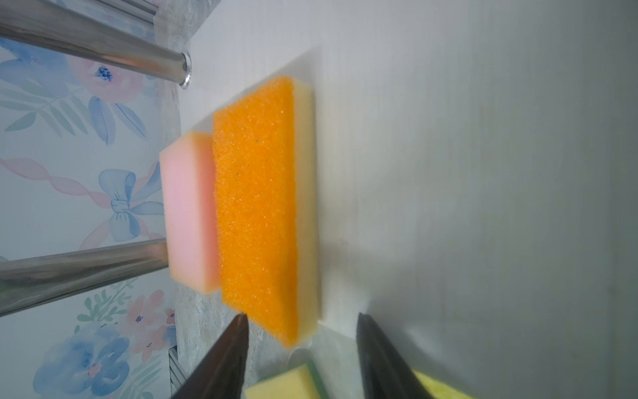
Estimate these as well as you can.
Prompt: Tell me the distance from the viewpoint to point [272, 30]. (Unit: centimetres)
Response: 13.2 centimetres

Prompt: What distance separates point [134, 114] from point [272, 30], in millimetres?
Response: 506 millimetres

